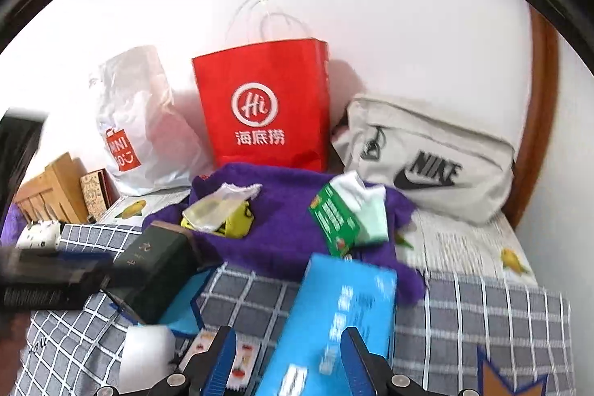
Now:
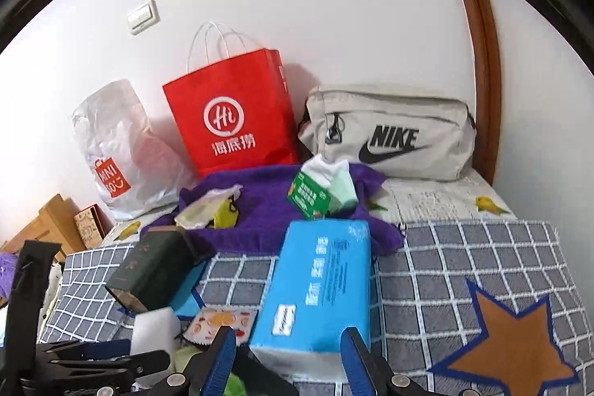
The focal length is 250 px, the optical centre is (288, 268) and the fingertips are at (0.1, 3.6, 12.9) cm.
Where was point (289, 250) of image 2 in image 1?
[308, 292]
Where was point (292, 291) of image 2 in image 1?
[305, 348]
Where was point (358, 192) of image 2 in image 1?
[389, 227]
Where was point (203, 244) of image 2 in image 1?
[210, 251]
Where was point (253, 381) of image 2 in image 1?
out of view
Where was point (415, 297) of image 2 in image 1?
[425, 361]
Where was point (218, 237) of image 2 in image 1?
[227, 248]
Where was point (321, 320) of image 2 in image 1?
[332, 390]
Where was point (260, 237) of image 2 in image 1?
[275, 260]
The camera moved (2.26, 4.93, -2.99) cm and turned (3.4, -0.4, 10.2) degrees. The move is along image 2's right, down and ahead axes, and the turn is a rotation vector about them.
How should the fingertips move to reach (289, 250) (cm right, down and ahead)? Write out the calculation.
In image 1: (308, 292)
Lens distortion: small
Without the rotation = (308, 292) rotated by (-3.4, 0.4, -10.2) degrees = (315, 303)
Disparity in y = 303 - 250 = 53 px
Pixels from centre = 303 - 268 = 35 px
Depth = (focal length * move down - pixels from centre * move ahead) / disparity = (250 * 4.93 - 35 * (-2.99)) / 53 = (1232.5 - (-104.65)) / 53 = 1337.15 / 53 = 25.2 cm
Right of the camera = (x - centre x) * depth / focal length = (289 - 288) * 25.2 / 250 = 0.1 cm
Down from the camera = (y - centre y) * depth / focal length = (250 - 268) * 25.2 / 250 = -1.8 cm
Offset = (right, down, depth) - fingertips = (0.1, -1.8, 25.2) - (0.1, 3.6, 12.9) = (0.0, -5.4, 12.3) cm
If I closed now, would that point be between the fingertips? no
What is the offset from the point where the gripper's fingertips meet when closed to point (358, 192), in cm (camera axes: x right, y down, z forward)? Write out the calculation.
In image 1: (389, 227)
Lens distortion: small
Without the rotation = (389, 227) rotated by (-3.4, 0.4, -10.2) degrees = (383, 225)
Disparity in y = 225 - 192 = 33 px
Pixels from centre = 225 - 268 = -43 px
Depth = (focal length * move down - pixels from centre * move ahead) / disparity = (250 * 4.93 - (-43) * (-2.99)) / 33 = (1232.5 - 128.57) / 33 = 1103.93 / 33 = 33.5 cm
Right of the camera: about 10.2 cm
Down from the camera: about -10.8 cm
Offset = (right, down, depth) - fingertips = (10.2, -10.8, 33.5) - (0.1, 3.6, 12.9) = (10.1, -14.4, 20.6) cm
If I closed now, would that point be between the fingertips? no
